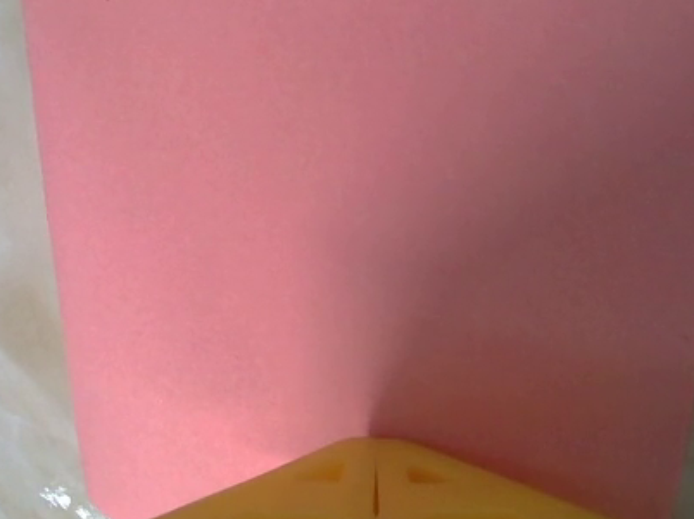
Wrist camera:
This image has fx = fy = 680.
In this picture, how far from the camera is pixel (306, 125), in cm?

About 8.0 cm.

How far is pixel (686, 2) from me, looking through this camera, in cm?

It's roughly 5.5 cm from the lens.

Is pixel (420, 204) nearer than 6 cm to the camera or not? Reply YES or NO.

NO

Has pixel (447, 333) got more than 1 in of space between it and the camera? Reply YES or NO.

YES

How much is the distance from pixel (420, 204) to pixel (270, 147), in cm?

It's about 2.1 cm.

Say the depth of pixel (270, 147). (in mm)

84 mm from the camera.

